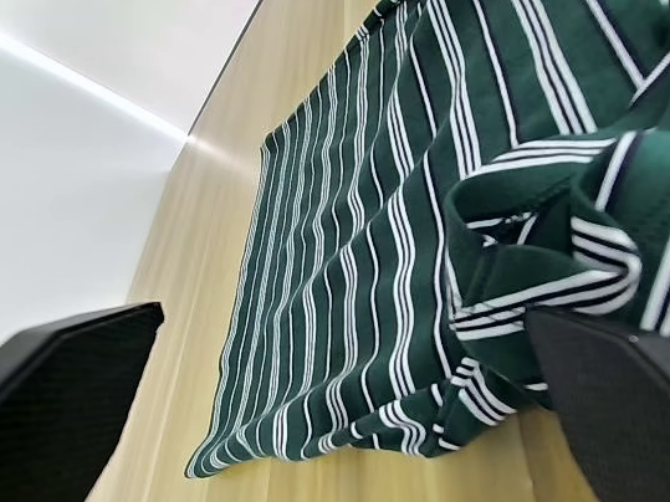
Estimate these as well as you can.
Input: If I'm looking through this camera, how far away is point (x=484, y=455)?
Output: roughly 12.7cm
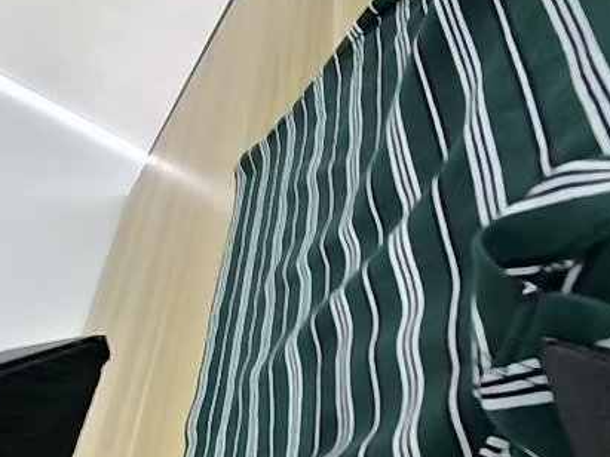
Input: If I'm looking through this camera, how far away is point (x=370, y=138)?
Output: roughly 25.9cm
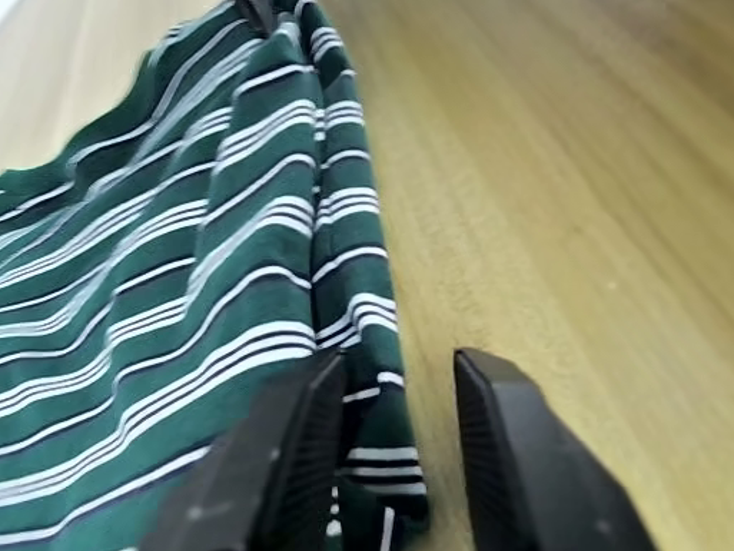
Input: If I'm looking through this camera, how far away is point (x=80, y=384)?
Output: roughly 15.5cm
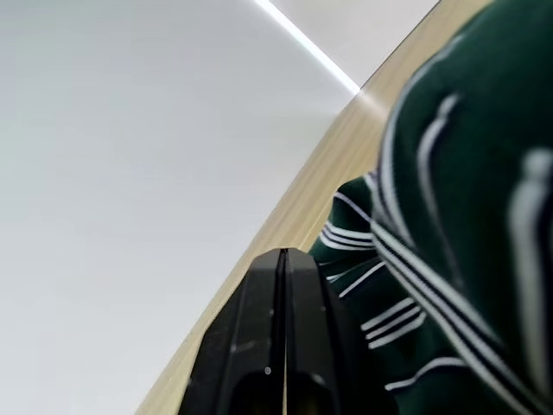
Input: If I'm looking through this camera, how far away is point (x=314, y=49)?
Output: roughly 79.9cm
